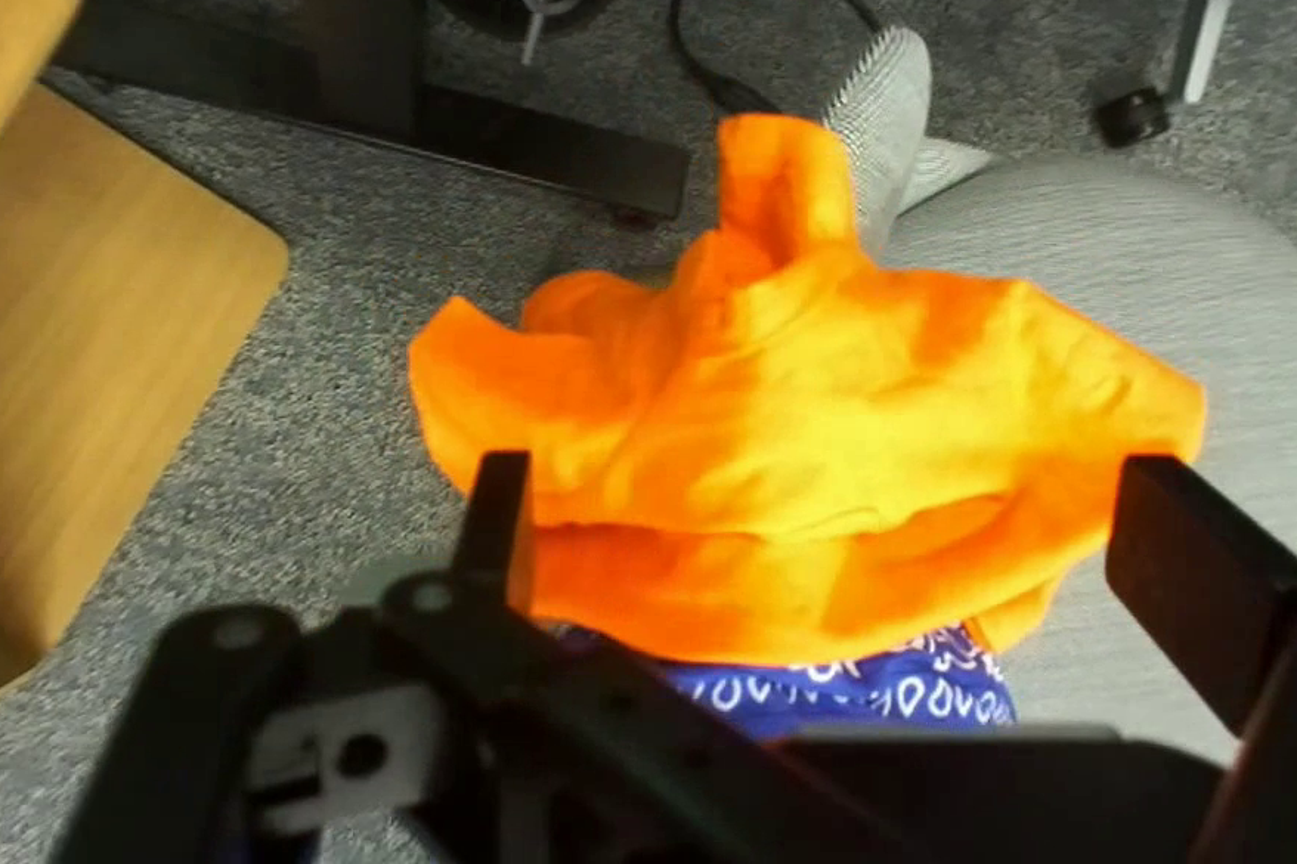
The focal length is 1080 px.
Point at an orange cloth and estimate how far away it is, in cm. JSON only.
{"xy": [832, 433], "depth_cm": 27.6}
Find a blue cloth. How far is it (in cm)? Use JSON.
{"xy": [931, 684], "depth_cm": 30.0}
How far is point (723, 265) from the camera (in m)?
0.285
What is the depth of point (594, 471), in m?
0.287
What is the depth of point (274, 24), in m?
1.082
